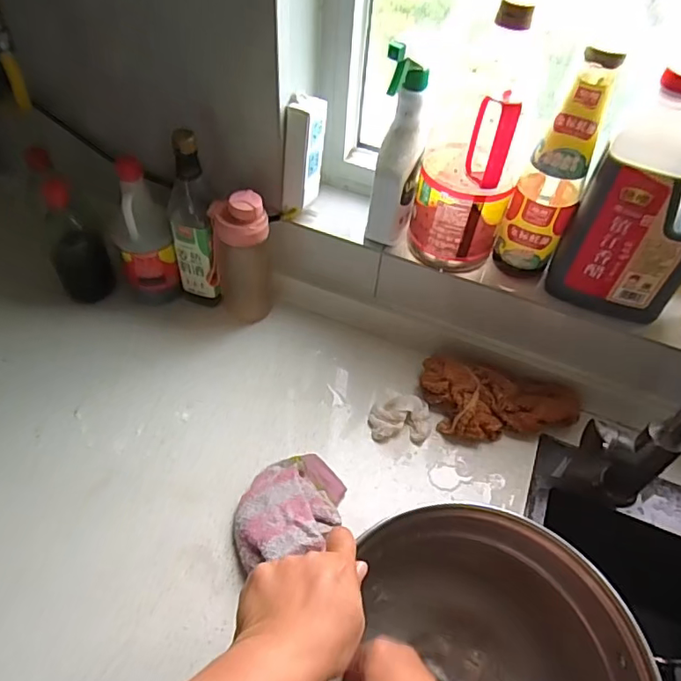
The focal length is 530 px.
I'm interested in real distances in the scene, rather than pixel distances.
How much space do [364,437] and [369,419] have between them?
0.97 inches

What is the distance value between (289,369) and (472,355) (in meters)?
0.268

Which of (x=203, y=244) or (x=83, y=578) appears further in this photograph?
(x=203, y=244)

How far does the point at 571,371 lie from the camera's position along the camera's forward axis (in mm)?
718

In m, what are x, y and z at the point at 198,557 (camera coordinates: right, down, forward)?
(-0.152, 0.232, 0.565)

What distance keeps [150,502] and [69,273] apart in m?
0.366

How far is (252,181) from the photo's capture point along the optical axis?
0.709 metres

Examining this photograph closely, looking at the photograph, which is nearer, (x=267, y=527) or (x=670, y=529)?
(x=267, y=527)

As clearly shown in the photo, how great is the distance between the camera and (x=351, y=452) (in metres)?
0.660

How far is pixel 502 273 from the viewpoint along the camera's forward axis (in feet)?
2.330

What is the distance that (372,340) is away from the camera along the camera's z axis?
31.45 inches

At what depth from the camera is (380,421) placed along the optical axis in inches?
26.62

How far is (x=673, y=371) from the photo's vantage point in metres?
0.645

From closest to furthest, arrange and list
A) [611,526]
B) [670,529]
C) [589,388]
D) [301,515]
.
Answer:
[301,515] < [670,529] < [589,388] < [611,526]

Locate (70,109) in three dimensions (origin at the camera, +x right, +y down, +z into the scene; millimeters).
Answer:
(-356, -305, 696)

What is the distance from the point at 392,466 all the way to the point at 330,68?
51.3 centimetres

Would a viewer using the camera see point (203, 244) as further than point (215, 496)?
Yes

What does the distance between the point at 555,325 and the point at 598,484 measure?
210mm

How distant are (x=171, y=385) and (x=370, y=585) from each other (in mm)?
391

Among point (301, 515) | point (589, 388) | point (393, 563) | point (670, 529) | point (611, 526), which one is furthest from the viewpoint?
point (611, 526)

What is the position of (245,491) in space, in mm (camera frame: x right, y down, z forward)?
(-108, 173, 604)

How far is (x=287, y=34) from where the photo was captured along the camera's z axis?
2.123 feet

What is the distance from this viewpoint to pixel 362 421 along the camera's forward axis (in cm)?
69.5
